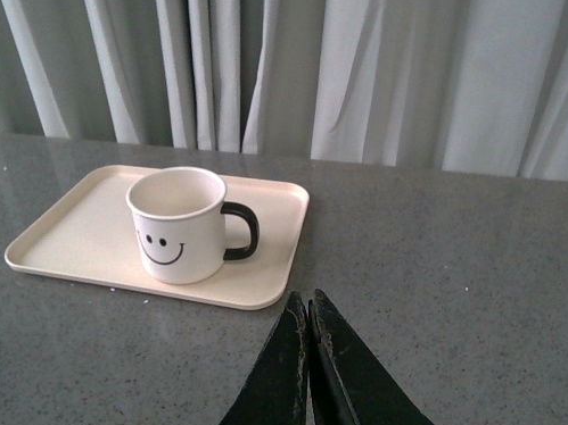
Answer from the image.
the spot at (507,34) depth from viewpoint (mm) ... 530
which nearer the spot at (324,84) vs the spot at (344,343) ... spot at (344,343)
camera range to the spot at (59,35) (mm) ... 671
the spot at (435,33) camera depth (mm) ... 567
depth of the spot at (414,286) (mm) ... 459
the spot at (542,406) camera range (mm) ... 349
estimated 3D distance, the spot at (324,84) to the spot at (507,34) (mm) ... 225
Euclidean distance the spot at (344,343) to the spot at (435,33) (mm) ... 575
